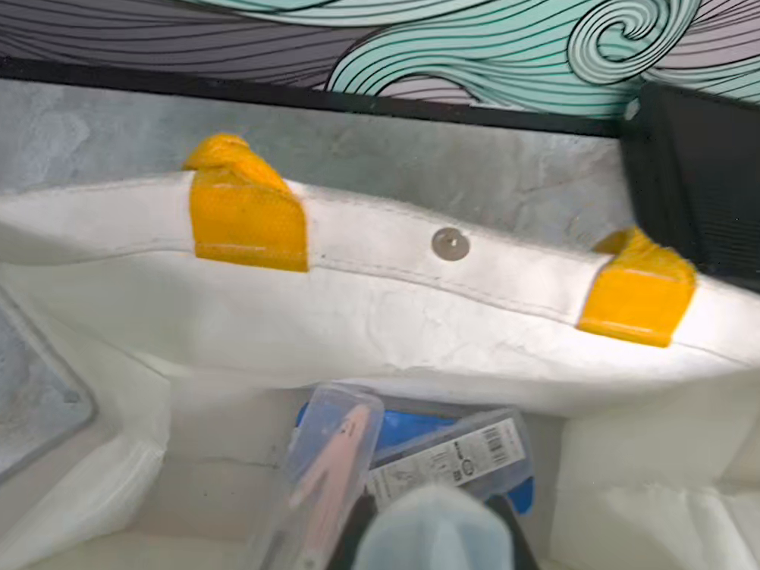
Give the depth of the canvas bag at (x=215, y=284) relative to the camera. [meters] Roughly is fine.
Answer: Maybe 0.19 m.
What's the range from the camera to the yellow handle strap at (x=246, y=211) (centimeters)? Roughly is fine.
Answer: Somewhere near 17 cm.
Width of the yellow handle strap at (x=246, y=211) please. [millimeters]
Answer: Approximately 34 mm.
